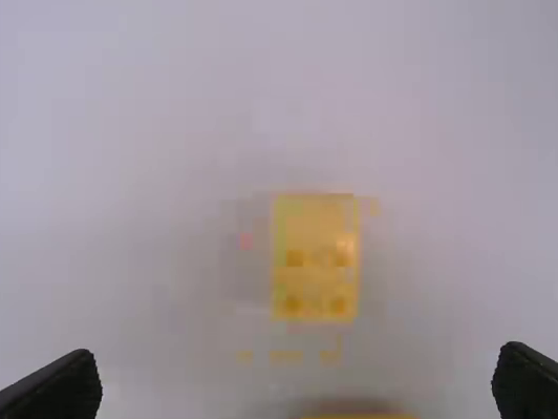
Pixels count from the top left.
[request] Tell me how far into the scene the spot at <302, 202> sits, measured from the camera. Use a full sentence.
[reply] In this image, the depth of the spot at <302, 202> is roughly 17.1cm.
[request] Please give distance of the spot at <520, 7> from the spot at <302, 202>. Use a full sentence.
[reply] From the spot at <520, 7> to the spot at <302, 202> it is 12.8cm.
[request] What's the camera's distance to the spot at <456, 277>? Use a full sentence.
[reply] The photo places the spot at <456, 277> at a depth of 17.7cm.
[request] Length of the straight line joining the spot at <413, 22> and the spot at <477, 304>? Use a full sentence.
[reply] The 3D distance between the spot at <413, 22> and the spot at <477, 304> comes to 12.7cm.
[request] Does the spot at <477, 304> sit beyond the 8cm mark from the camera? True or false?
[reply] true
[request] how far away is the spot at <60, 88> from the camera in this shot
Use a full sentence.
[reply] Seen from the camera, the spot at <60, 88> lies at a depth of 18.6cm.
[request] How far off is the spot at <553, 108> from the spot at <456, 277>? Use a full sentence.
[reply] A string stretched from the spot at <456, 277> to the spot at <553, 108> would measure 8.5cm.
